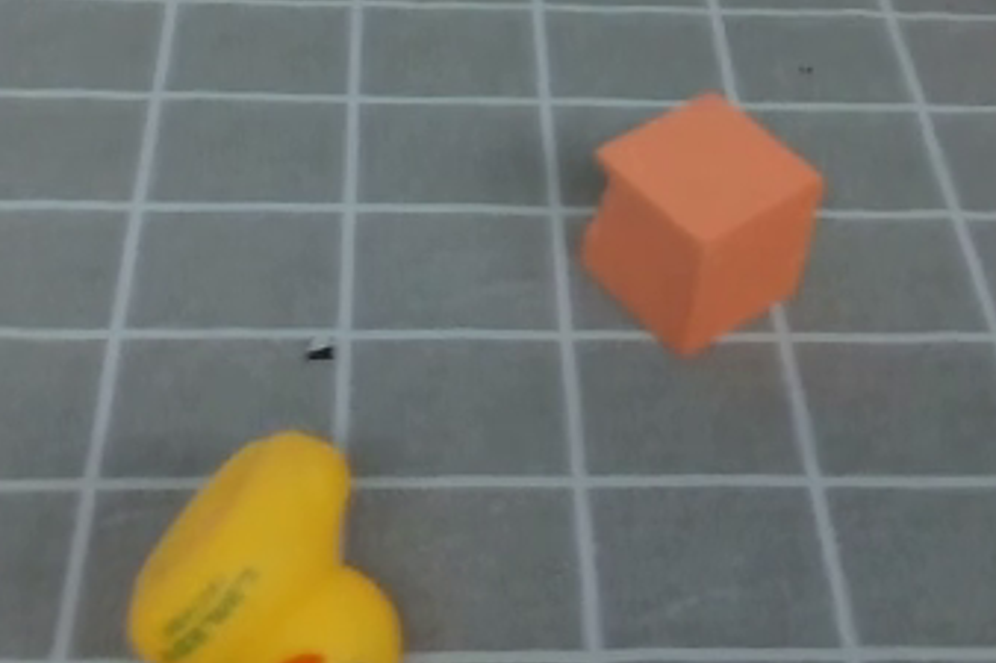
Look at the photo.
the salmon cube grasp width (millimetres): 56
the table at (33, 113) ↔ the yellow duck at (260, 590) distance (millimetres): 185
